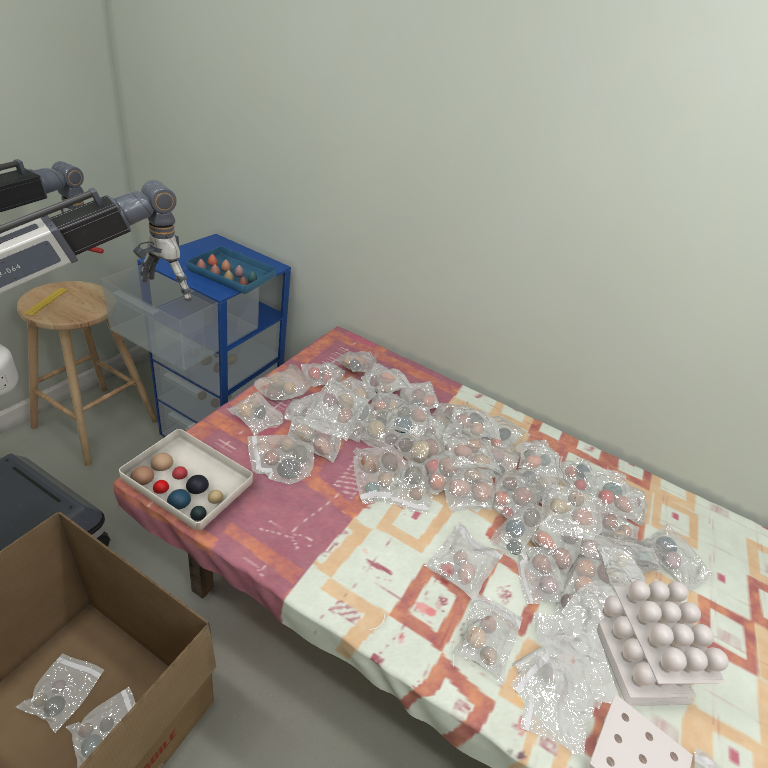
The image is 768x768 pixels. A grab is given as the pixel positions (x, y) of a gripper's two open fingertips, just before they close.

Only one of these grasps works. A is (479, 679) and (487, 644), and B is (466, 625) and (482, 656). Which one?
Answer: B

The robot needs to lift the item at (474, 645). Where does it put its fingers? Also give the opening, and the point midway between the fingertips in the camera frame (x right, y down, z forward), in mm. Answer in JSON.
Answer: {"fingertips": [[462, 630], [486, 651]], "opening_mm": 61, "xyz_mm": [191, 542, 1041]}

